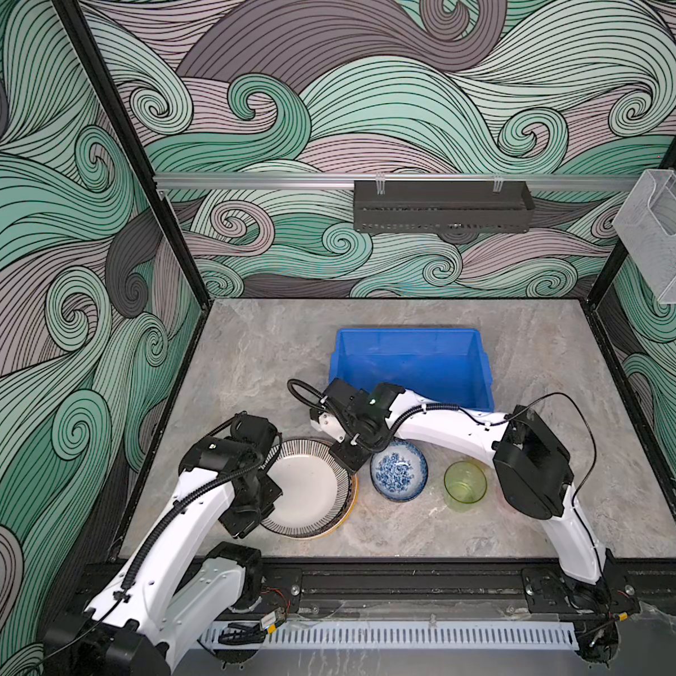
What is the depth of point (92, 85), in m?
0.795
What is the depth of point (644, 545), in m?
0.802
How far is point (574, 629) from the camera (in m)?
0.712
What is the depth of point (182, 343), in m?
1.169
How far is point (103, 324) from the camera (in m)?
0.838
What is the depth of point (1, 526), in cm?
60.8
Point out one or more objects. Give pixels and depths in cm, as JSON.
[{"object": "green transparent cup", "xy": [465, 483], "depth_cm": 87.2}, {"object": "black base rail", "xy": [662, 586], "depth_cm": 76.1}, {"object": "white slotted cable duct", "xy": [542, 635], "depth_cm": 71.2}]
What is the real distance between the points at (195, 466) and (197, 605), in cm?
18.0
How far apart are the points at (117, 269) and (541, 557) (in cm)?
104.8
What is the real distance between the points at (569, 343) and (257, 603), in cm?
95.6
